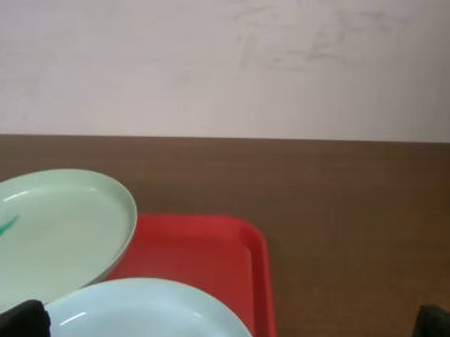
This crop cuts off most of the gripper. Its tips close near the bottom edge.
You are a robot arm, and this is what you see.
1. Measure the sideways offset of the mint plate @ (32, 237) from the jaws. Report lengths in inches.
From here, 7.8 in left.
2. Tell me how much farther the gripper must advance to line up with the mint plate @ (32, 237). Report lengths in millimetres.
That'd be 249 mm.
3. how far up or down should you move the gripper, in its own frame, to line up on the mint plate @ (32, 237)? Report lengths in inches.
You'd move 5.4 in down.
